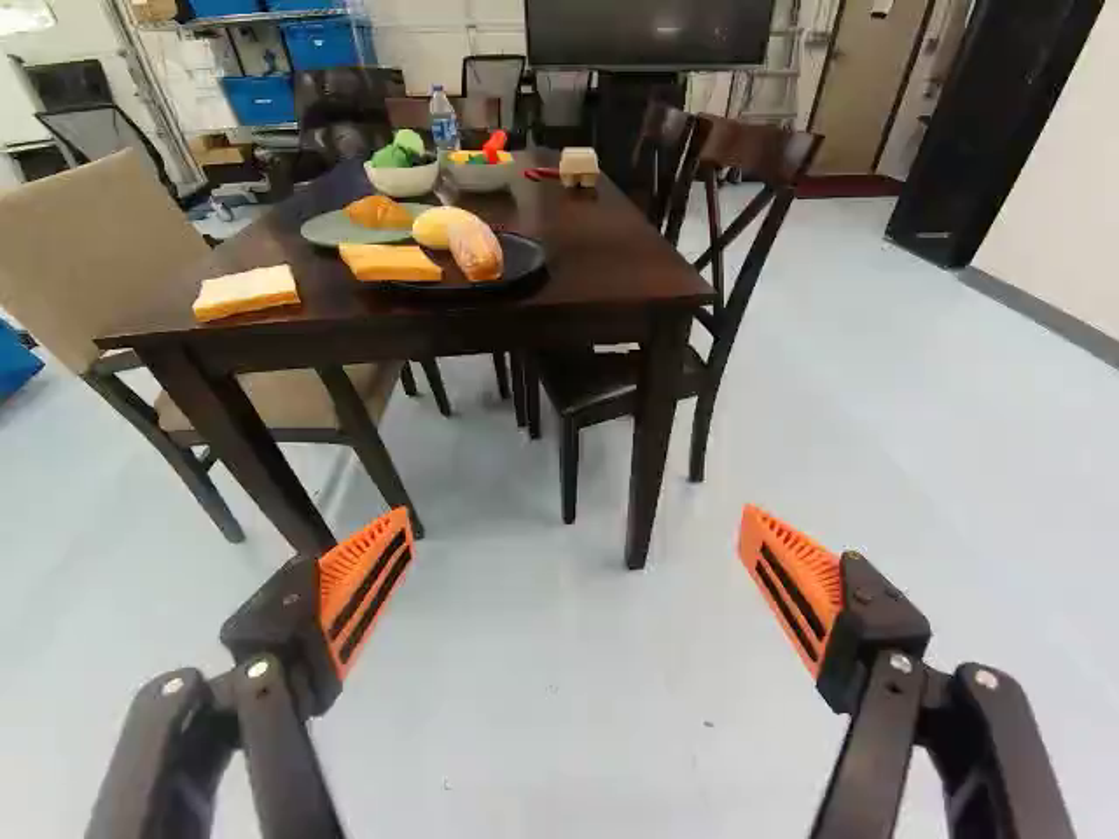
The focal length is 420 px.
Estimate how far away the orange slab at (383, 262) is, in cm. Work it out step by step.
Physical size: about 11.8 cm
Edge pixels: (343, 262), (435, 264)
Apparent size = sqrt((435 - 343)^2 + (264 - 262)^2) = 92 px
Distance from the camera = focal length * physical size / apparent size = 420 * 11.8 / 92 = 53.9 cm
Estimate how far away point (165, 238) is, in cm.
92.2
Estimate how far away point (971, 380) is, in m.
1.64
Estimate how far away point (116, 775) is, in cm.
8.0
